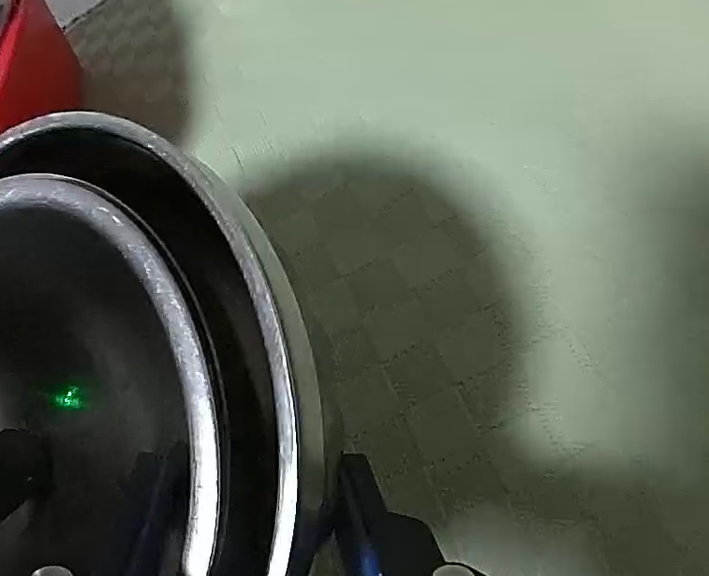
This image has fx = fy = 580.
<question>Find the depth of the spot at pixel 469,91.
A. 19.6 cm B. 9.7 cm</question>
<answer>A. 19.6 cm</answer>
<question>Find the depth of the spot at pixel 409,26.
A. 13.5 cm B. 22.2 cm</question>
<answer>B. 22.2 cm</answer>
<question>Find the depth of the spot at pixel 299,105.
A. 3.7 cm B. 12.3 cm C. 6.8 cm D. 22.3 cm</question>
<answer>D. 22.3 cm</answer>
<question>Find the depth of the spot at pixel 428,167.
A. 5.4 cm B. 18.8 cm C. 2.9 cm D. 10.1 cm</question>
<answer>B. 18.8 cm</answer>
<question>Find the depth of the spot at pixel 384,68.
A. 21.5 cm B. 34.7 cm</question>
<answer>A. 21.5 cm</answer>
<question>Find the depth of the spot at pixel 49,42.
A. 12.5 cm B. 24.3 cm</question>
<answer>B. 24.3 cm</answer>
